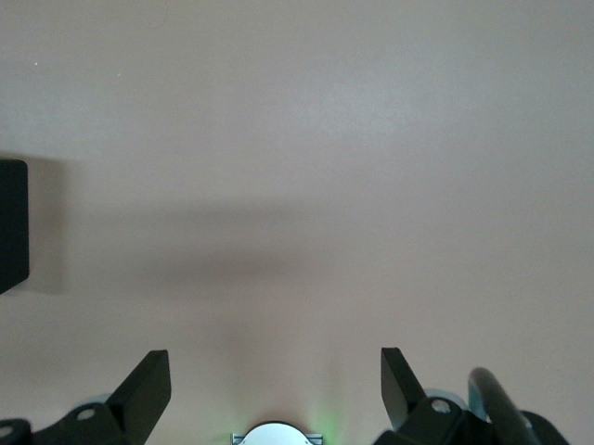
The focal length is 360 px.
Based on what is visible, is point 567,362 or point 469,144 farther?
point 567,362

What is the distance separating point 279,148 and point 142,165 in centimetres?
24.5

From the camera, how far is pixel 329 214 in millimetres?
635

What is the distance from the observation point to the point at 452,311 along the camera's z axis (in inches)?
26.06

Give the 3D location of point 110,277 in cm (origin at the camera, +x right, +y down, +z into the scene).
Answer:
(-35.6, 10.2, 67.5)

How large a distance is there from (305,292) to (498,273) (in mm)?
351

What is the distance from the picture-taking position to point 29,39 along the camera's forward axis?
595 millimetres

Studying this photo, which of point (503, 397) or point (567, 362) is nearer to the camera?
point (503, 397)

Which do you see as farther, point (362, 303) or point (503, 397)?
point (362, 303)

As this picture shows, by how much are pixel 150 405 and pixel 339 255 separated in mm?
534

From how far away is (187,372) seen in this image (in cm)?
70.8

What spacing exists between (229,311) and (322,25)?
52.5 centimetres

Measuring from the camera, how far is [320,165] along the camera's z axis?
618 millimetres

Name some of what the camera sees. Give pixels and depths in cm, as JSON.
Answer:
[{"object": "tray", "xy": [11, 222], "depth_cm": 60.3}]

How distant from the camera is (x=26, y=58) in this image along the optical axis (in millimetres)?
601

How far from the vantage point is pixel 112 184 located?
0.639m

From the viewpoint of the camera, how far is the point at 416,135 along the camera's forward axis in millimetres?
602

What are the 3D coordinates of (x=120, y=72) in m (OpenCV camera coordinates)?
(-0.302, -0.255, 0.600)
